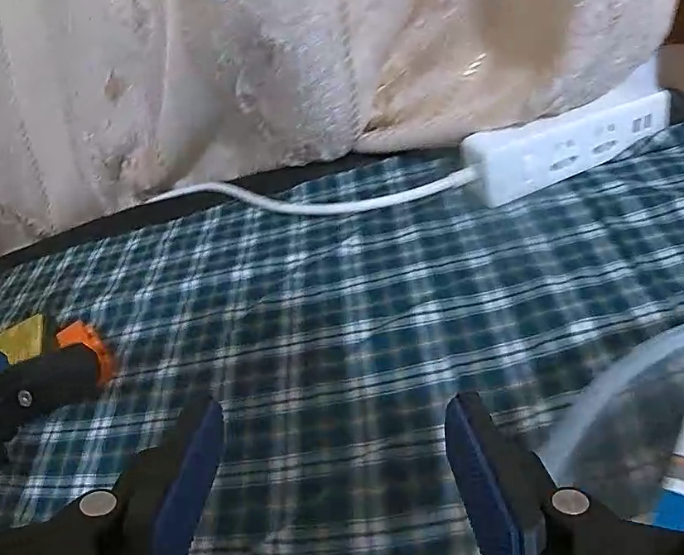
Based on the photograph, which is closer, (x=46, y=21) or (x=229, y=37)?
(x=229, y=37)

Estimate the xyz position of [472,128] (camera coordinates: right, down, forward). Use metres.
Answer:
(0.091, -0.103, 0.336)

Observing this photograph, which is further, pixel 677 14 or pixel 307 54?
pixel 677 14

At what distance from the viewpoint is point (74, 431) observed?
26.6 cm

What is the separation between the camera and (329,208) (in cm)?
35.8

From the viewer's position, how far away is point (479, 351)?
0.247 m

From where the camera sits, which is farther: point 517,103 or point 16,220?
point 16,220

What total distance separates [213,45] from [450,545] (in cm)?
31.7

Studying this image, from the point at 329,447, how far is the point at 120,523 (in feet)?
0.527

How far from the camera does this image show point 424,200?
14.15 inches

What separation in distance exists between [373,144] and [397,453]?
0.258 m

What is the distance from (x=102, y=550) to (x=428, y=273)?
0.255m

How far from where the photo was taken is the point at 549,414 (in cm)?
20.8

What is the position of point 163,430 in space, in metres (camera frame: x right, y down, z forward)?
(-0.095, 0.082, 0.254)

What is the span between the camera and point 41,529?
7.0 centimetres

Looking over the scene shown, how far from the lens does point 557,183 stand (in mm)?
340

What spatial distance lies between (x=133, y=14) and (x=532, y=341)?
0.366 metres

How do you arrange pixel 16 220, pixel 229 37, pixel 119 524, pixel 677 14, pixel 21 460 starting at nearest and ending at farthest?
pixel 119 524 → pixel 21 460 → pixel 229 37 → pixel 677 14 → pixel 16 220

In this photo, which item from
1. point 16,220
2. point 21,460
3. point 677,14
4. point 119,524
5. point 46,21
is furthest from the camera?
point 16,220

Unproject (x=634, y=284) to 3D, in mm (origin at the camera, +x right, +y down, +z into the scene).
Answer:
(163, 4, 251)

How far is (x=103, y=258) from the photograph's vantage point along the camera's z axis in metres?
0.417

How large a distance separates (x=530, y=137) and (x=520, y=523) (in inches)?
11.52

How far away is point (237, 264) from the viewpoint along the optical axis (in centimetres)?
35.8
